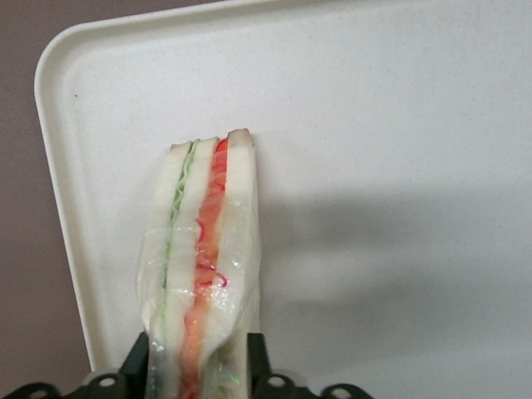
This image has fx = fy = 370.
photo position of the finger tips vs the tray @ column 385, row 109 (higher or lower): lower
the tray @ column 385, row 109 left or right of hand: right
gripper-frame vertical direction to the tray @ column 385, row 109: up
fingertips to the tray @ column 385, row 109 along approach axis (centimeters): 4.9
